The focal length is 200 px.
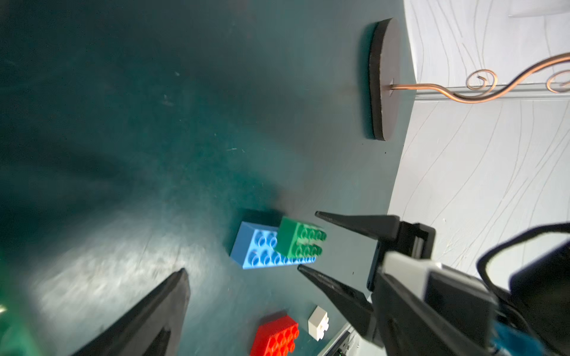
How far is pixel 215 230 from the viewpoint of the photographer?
158mm

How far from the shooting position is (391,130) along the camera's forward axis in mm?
436

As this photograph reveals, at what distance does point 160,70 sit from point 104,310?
0.130m

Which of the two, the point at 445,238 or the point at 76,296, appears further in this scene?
the point at 445,238

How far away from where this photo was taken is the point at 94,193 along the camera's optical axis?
0.099 metres

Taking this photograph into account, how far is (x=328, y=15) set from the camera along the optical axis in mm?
222

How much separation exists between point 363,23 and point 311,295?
0.401m

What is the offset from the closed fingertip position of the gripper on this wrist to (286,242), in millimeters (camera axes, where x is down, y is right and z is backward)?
(8, 3, -87)

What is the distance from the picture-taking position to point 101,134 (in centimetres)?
9.7

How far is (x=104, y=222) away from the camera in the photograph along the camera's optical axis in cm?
10.5

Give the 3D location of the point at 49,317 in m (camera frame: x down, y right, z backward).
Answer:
(0.065, -0.112, -0.095)

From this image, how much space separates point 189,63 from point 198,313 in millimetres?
174

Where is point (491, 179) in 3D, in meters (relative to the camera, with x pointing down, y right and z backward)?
(0.016, 0.625, -0.596)

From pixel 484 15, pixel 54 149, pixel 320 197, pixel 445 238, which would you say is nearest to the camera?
pixel 54 149

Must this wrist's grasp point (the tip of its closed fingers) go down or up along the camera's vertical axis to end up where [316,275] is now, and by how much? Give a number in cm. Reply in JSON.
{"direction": "down", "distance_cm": 4.8}

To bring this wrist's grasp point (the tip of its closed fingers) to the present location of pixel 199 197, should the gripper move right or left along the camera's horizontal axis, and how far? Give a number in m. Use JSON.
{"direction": "left", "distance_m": 0.060}

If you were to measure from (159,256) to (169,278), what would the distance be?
0.048 meters

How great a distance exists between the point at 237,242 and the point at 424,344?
14.0 centimetres

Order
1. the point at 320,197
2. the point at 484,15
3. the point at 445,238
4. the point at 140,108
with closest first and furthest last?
1. the point at 140,108
2. the point at 320,197
3. the point at 484,15
4. the point at 445,238

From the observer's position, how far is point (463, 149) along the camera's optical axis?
0.642 metres

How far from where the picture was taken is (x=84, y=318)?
0.106m

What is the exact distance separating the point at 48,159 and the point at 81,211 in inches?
1.00

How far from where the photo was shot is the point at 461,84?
2.097 ft

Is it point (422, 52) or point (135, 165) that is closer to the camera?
point (135, 165)

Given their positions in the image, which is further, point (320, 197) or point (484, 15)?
point (484, 15)

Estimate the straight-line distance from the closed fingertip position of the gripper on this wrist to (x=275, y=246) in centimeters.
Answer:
9.2

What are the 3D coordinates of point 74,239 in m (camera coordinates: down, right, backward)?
(0.030, -0.102, -0.097)
